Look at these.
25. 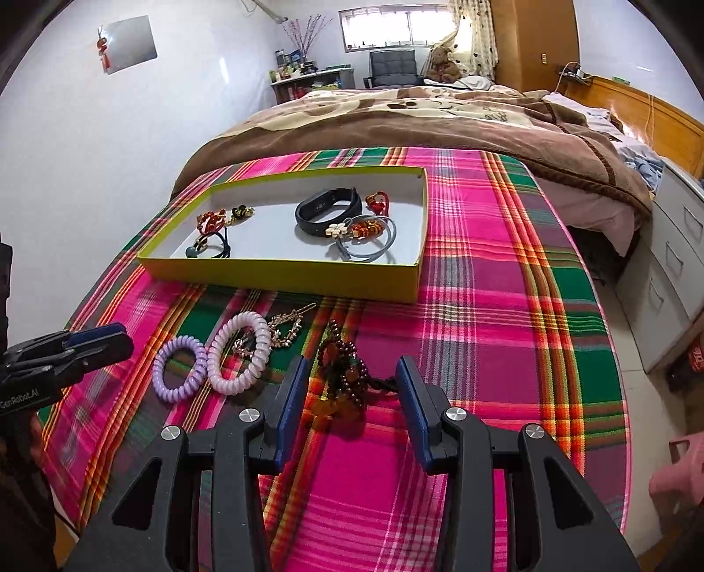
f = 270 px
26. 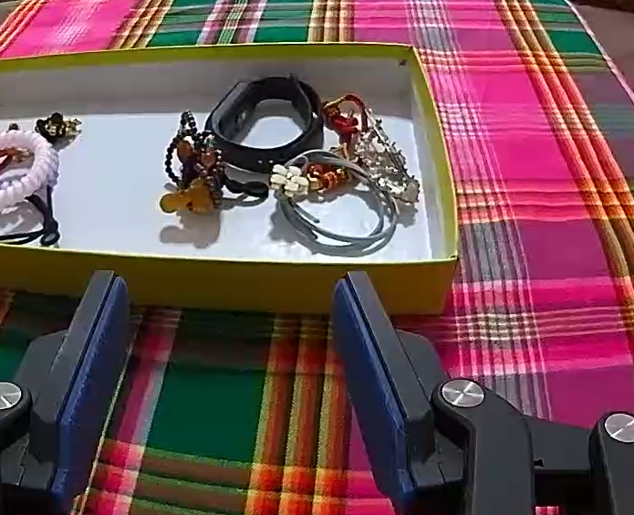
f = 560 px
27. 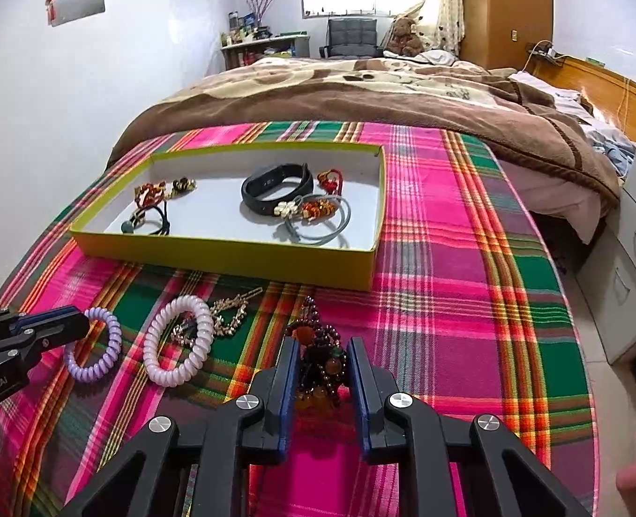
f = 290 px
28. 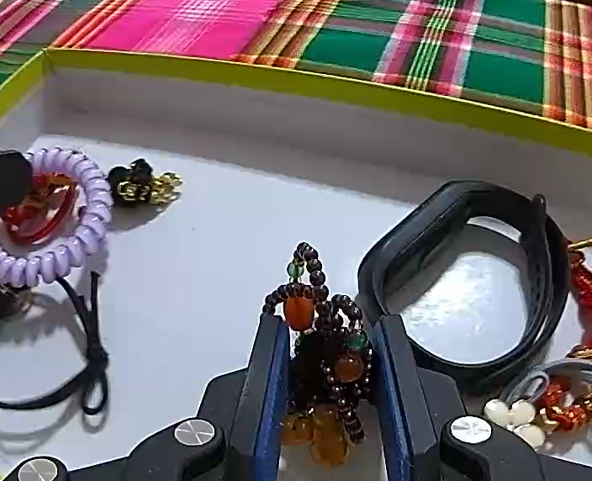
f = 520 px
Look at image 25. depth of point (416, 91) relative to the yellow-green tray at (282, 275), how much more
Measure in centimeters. about 88.9 cm
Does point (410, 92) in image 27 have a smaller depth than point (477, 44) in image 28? no
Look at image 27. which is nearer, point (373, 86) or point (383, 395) point (383, 395)
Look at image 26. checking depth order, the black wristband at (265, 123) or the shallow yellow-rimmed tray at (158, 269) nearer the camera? the shallow yellow-rimmed tray
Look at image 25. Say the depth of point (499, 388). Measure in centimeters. about 12.4 cm
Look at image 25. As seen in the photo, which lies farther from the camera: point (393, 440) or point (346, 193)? point (346, 193)
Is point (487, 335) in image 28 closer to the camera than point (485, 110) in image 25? yes
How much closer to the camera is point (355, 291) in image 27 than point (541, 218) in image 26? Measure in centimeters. 7.1 cm
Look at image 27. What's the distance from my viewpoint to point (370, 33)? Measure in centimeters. about 203.4 cm
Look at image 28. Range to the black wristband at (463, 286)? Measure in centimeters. about 15.2 cm
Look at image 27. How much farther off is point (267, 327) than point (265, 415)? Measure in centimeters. about 9.0 cm
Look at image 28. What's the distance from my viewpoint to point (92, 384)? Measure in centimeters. about 13.9 cm
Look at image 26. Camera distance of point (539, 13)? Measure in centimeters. about 37.6 cm
